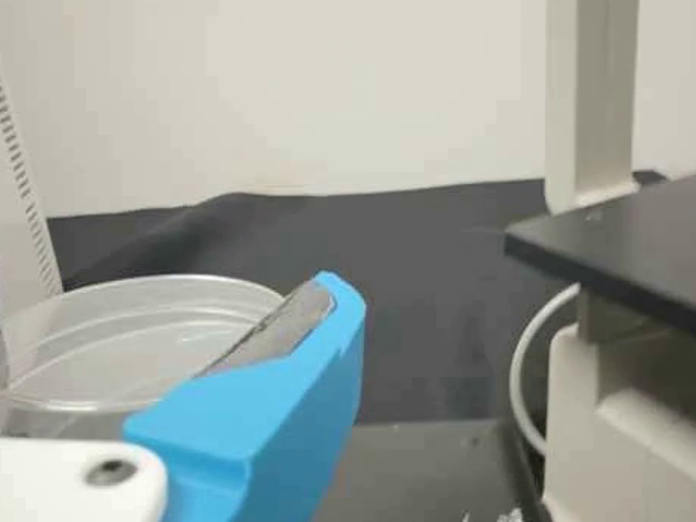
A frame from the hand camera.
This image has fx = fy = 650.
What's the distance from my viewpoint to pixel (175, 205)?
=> 109.9 centimetres
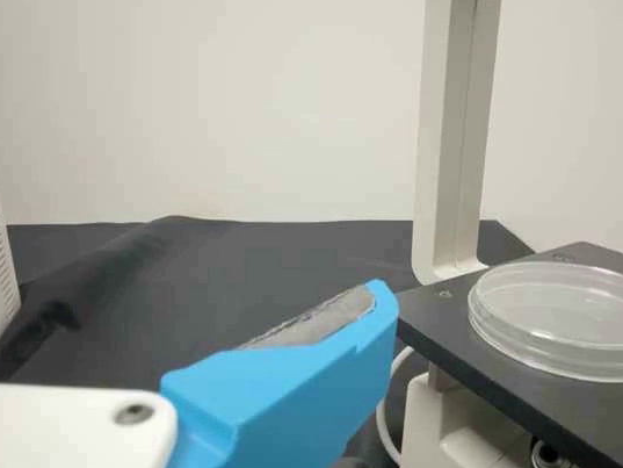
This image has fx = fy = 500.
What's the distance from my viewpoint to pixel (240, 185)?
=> 100.7 centimetres
